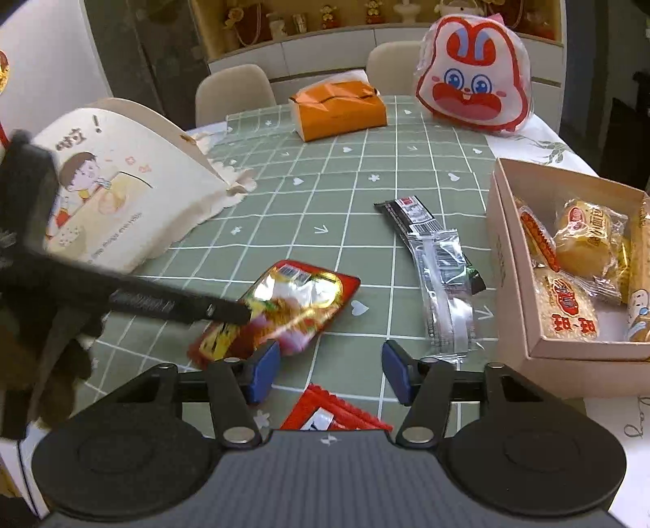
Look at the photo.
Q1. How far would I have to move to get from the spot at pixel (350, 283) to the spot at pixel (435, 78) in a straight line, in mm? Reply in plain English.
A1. I get 437 millimeters.

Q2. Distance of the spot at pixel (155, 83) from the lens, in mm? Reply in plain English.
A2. 1345 millimeters from the camera.

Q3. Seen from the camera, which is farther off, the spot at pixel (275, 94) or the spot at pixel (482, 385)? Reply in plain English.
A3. The spot at pixel (275, 94), it's more distant.

